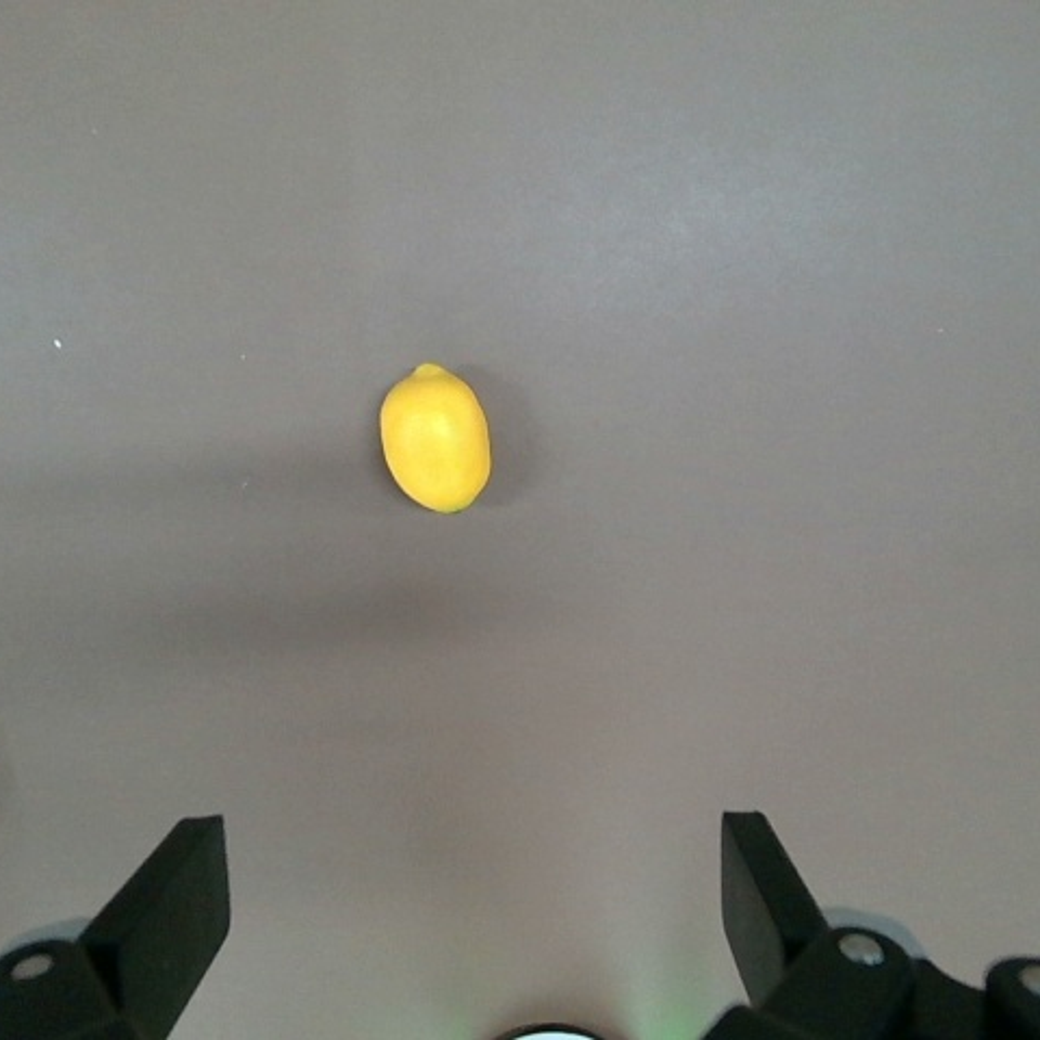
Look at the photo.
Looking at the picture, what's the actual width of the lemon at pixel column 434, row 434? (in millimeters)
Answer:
63
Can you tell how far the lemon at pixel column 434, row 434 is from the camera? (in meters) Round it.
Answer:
0.49
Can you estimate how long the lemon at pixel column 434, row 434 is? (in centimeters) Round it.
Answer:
9
